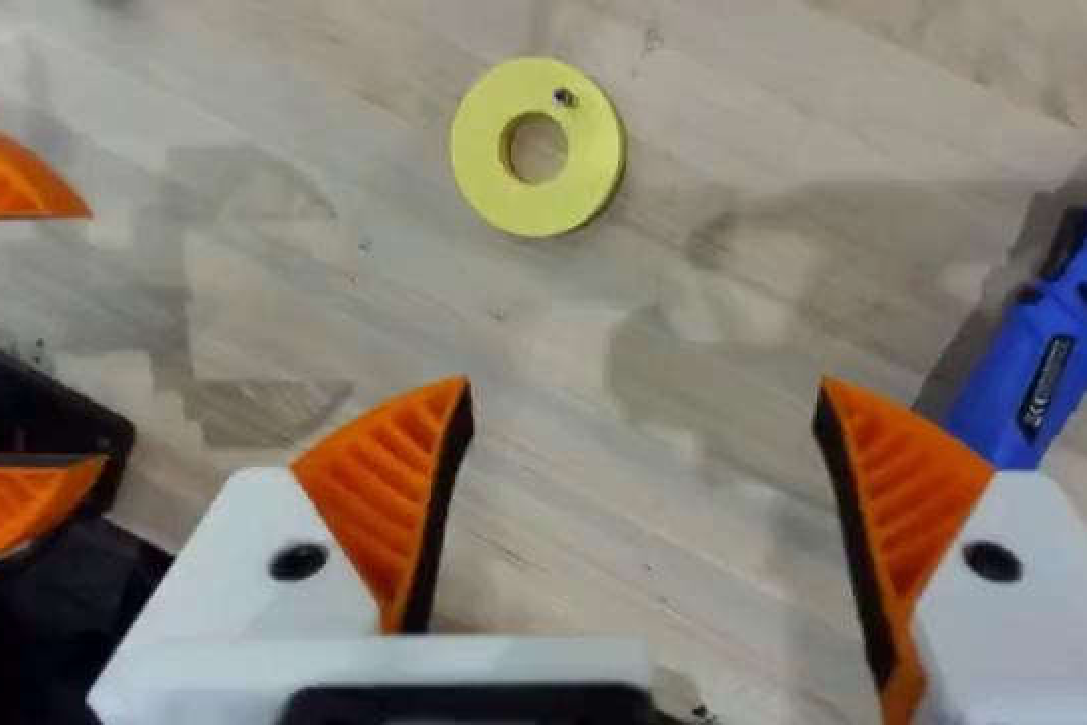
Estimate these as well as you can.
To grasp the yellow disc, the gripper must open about 9 cm.
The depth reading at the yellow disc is 39 cm.
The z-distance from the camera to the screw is 36 cm.
